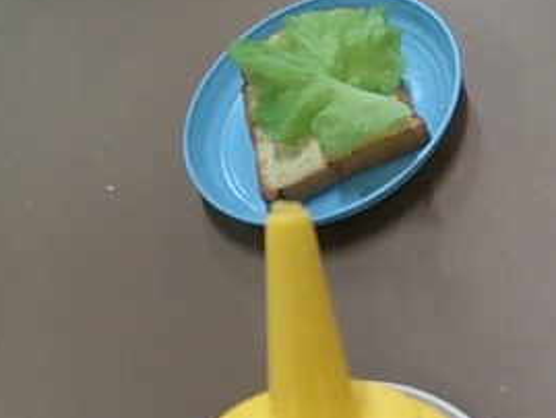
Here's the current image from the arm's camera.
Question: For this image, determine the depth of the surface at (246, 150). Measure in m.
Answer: That's 0.578m.

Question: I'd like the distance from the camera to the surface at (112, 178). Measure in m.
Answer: The depth is 0.641m.

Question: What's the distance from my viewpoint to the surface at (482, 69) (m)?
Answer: Its depth is about 0.544m.

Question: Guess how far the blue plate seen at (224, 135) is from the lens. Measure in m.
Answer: Close to 0.590m.

